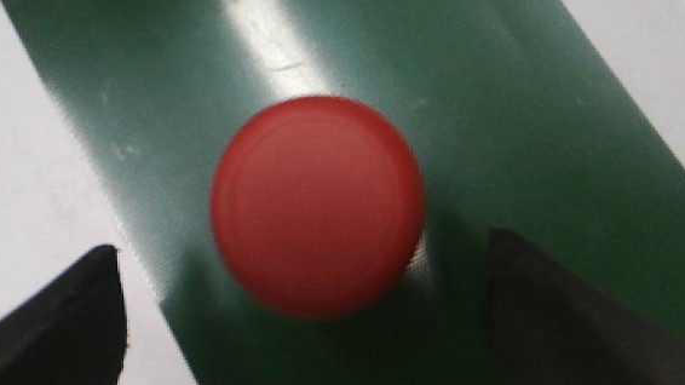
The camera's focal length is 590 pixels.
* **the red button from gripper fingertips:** 20mm
